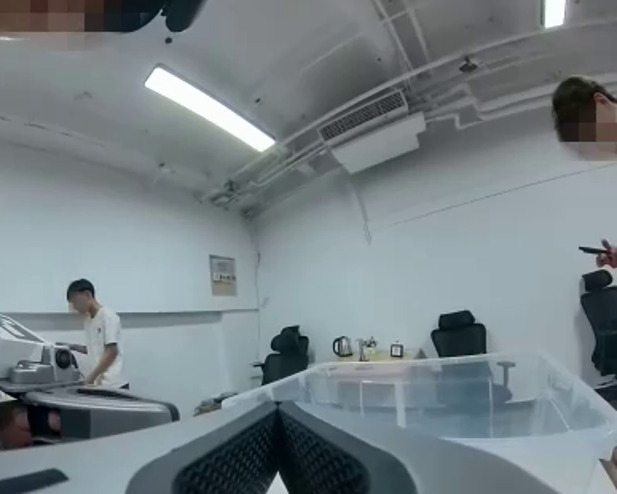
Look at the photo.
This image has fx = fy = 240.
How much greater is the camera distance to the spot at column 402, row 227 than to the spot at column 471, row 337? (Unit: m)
Approx. 0.74 m
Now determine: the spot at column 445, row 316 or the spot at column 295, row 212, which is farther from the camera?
The spot at column 295, row 212
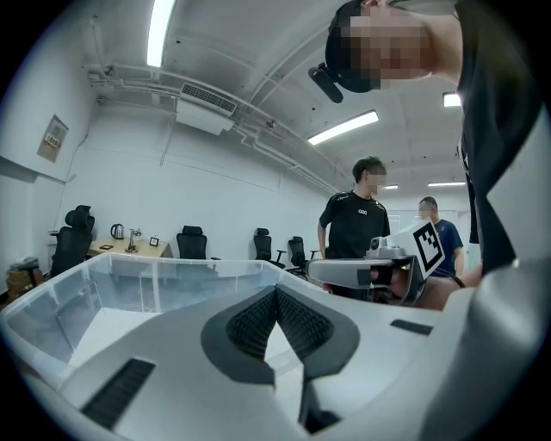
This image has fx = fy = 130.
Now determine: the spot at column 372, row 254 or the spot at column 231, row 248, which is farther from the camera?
The spot at column 231, row 248
